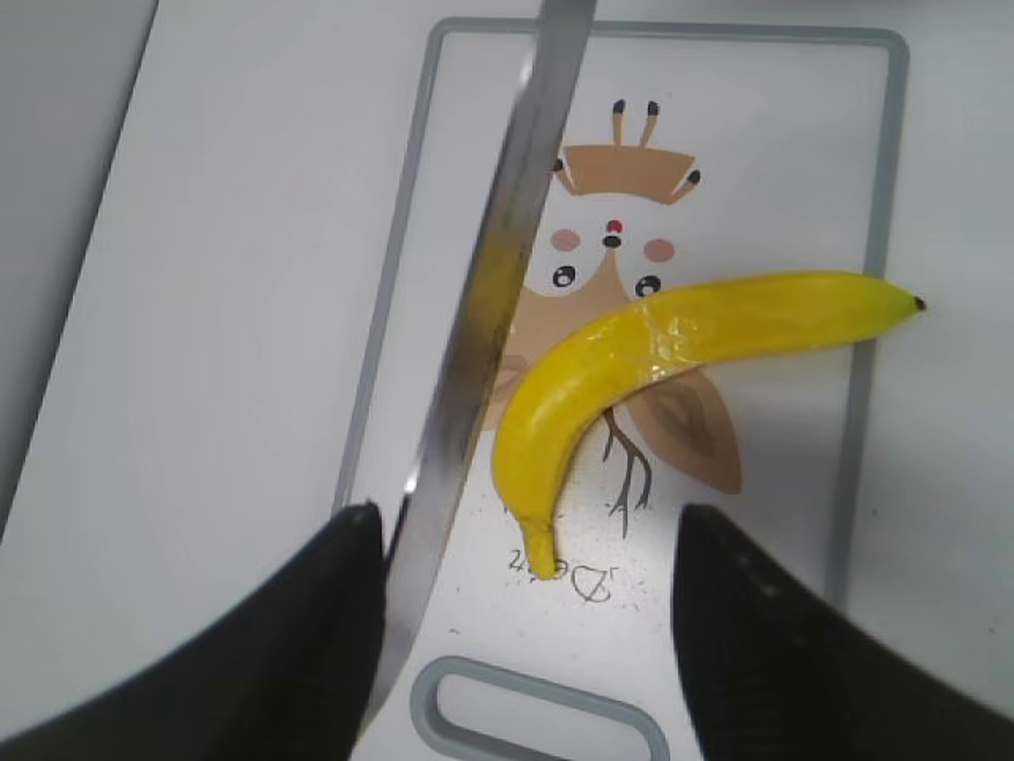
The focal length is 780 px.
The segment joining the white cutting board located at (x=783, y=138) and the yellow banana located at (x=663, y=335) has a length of 4 inches.
